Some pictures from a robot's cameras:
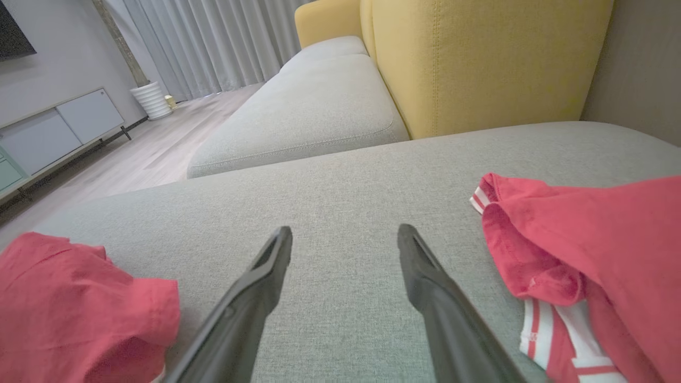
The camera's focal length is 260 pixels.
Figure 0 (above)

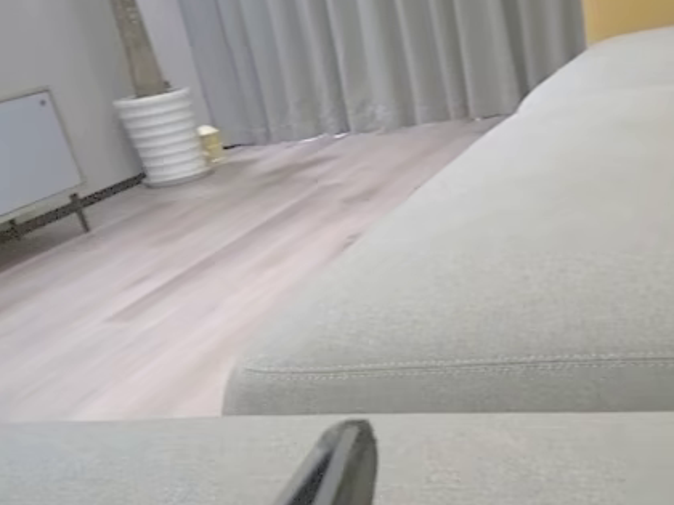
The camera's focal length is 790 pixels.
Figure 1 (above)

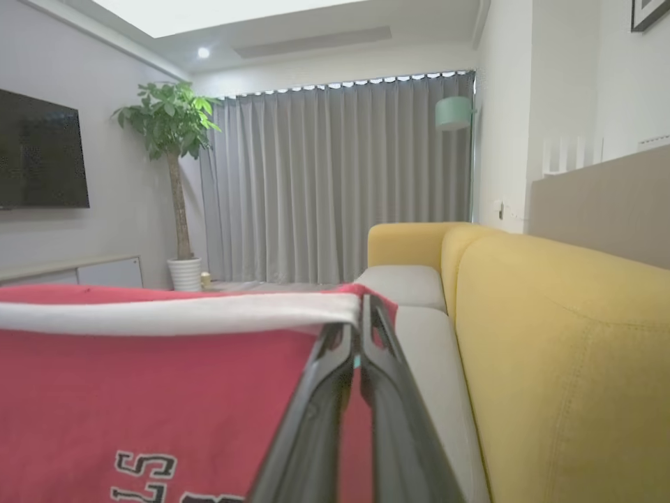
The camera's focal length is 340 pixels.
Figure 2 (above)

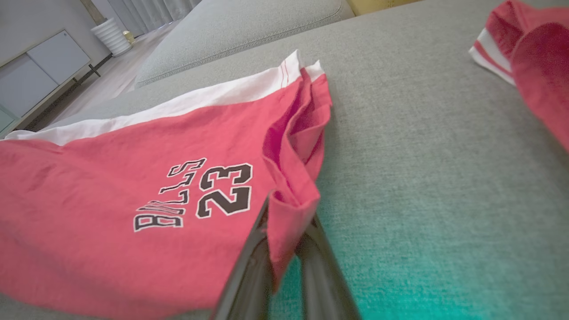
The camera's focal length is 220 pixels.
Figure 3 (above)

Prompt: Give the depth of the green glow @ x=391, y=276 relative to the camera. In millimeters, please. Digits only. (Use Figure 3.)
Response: 83

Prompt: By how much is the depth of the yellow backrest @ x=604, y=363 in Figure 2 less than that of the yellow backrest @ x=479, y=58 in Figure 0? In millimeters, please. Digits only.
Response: 83

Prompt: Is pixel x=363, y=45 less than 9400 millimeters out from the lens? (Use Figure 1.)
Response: Yep.

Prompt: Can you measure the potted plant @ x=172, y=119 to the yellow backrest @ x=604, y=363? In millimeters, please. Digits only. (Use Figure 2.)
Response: 3598

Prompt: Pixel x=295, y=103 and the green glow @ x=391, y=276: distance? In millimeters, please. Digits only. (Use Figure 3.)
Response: 106

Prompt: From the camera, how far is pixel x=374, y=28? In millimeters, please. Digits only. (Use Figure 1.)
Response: 3952

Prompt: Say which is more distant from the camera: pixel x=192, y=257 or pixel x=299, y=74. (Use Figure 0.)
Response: pixel x=299, y=74

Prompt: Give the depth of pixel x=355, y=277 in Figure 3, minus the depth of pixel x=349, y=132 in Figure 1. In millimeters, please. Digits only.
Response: -4085

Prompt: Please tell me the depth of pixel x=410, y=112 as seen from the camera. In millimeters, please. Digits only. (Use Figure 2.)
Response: 3536

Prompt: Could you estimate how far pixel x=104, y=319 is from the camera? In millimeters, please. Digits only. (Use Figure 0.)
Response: 158

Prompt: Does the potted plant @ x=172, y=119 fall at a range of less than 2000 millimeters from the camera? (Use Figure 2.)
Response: Nope.

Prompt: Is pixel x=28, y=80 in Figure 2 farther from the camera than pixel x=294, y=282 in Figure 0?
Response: Yep.

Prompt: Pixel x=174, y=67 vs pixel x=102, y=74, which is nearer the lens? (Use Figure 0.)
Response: pixel x=102, y=74

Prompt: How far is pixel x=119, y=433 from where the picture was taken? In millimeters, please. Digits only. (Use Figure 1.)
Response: 525

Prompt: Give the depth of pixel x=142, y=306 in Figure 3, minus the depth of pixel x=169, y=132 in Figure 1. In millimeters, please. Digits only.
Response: -3566

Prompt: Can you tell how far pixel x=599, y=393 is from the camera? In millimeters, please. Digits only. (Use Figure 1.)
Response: 523

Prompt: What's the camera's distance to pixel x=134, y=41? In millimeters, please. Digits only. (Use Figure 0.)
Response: 3034

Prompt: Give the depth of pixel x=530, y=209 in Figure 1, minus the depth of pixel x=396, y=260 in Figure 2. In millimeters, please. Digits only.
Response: -1997

